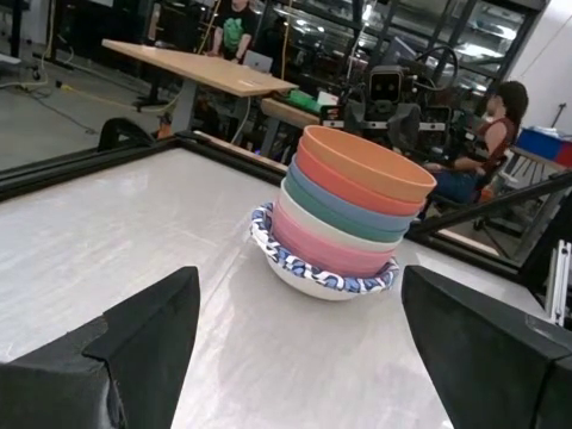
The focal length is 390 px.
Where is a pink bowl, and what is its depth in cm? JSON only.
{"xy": [350, 262], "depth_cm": 41.0}
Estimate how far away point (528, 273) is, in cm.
76.1
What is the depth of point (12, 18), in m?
4.27
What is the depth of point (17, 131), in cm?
297.3
